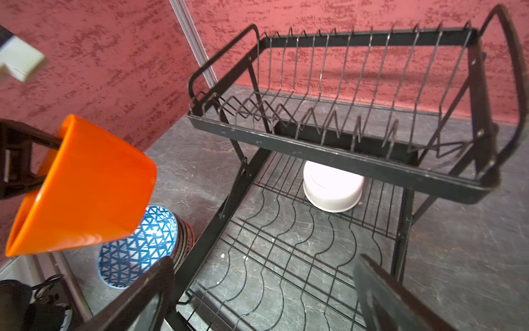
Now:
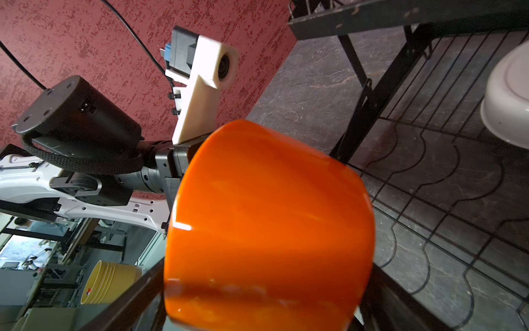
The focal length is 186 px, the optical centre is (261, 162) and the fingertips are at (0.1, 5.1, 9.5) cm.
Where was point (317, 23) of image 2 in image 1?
[209, 125]
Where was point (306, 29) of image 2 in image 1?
[201, 125]
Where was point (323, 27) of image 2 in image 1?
[213, 129]
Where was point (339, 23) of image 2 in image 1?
[223, 131]
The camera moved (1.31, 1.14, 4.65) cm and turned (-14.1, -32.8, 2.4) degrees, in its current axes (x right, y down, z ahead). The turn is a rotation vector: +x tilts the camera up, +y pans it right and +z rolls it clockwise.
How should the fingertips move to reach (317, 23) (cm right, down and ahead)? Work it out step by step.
Same point in image 1: (209, 125)
Lens distortion: small, but non-square pixels can throw off triangulation
Estimated depth ≈ 14.4 cm
Right of the camera ≈ 4.3 cm
Down from the camera ≈ -10.0 cm
Offset = (right, down, depth) - fingertips = (4.3, -10.0, 14.4) - (0.1, 5.1, 9.5) = (4.2, -15.1, 4.9) cm
Between the fingers? no
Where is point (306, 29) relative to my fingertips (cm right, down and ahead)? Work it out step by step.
Same point in image 1: (201, 125)
Lens distortion: small, but non-square pixels can throw off triangulation
Estimated depth ≈ 15.8 cm
Right of the camera ≈ 3.9 cm
Down from the camera ≈ -10.5 cm
Offset = (right, down, depth) - fingertips = (3.9, -10.5, 15.8) - (0.1, 5.1, 9.5) = (3.8, -15.6, 6.3) cm
Between the fingers? no
